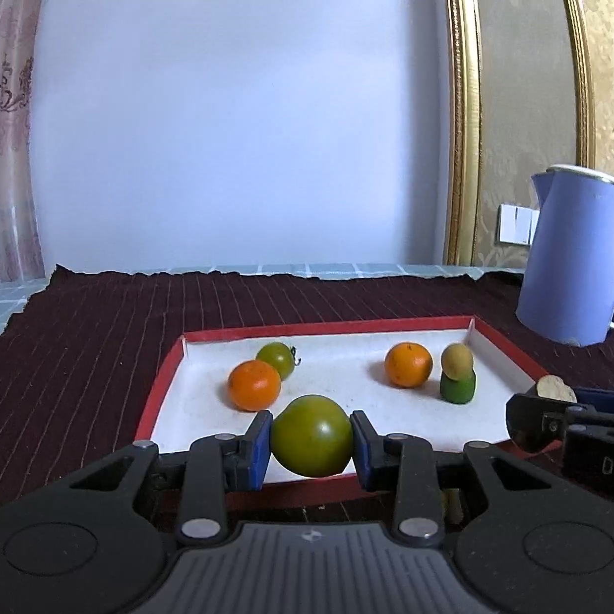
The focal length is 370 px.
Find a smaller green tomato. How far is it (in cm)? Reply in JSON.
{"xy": [275, 360], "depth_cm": 32.0}
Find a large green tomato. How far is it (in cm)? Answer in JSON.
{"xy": [312, 435], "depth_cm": 12.8}
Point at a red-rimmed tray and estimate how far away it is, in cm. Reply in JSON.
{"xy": [325, 329], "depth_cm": 36.7}
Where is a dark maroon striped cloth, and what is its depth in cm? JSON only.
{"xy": [82, 337], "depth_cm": 40.5}
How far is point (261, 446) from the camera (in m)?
0.117
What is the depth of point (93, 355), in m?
0.366
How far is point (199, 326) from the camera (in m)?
0.443
